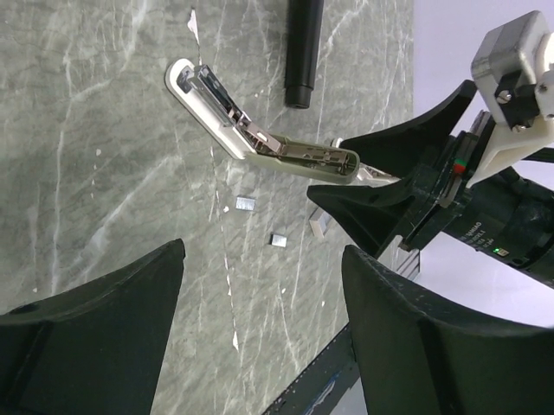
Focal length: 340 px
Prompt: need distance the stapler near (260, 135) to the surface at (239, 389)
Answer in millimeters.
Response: 269 millimeters

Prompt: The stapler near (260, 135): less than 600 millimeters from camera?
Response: yes

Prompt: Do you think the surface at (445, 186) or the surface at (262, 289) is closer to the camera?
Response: the surface at (445, 186)

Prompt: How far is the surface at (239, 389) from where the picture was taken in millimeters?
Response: 363 millimeters

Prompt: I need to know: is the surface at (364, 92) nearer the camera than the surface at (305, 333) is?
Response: no

